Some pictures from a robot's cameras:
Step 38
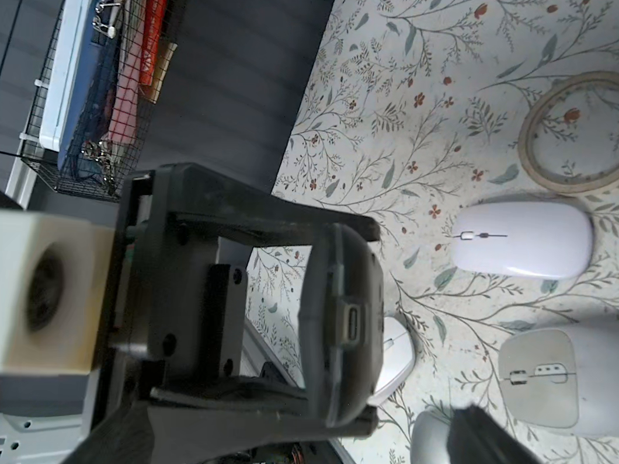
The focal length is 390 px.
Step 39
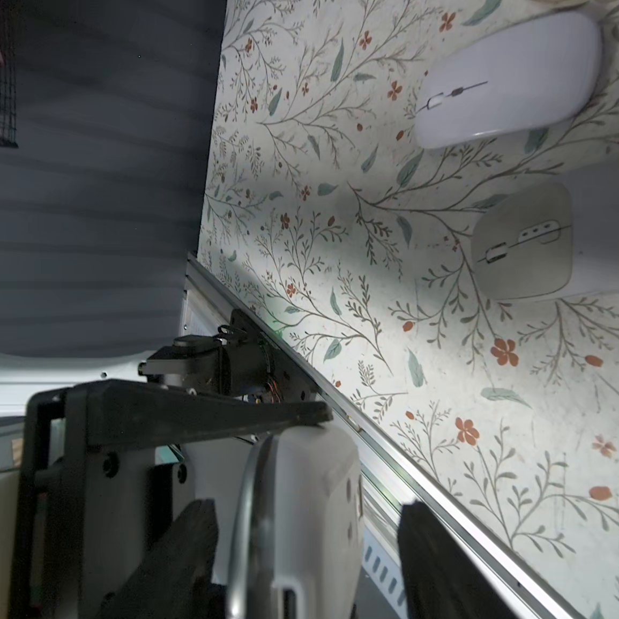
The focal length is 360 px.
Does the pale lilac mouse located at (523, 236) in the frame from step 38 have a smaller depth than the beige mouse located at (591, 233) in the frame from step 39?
No.

